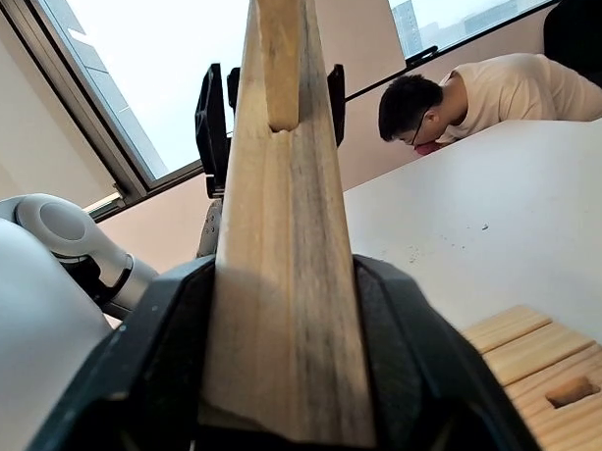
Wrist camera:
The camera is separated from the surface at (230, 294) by 8.2 centimetres.
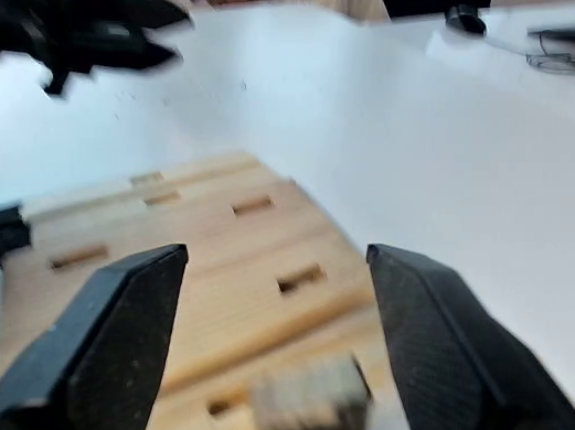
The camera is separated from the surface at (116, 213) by 26.2 centimetres.
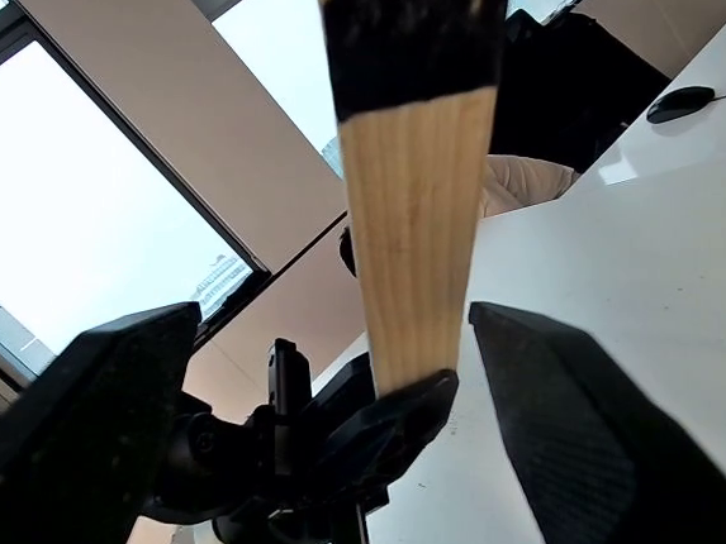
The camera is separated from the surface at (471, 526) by 32.8 centimetres.
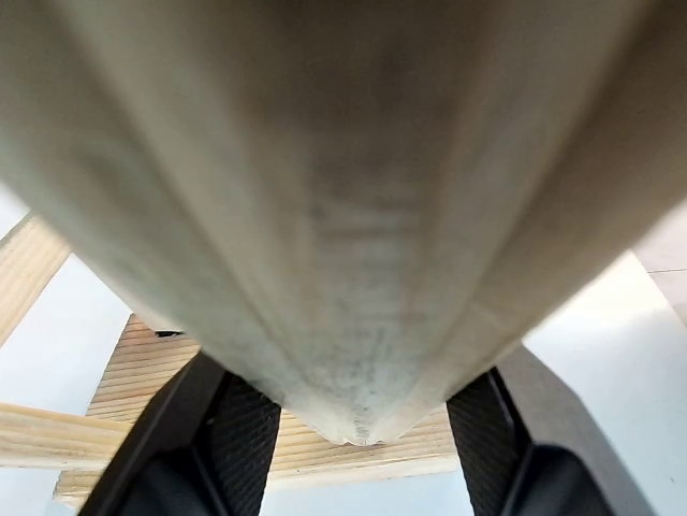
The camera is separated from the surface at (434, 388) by 6.8 centimetres.
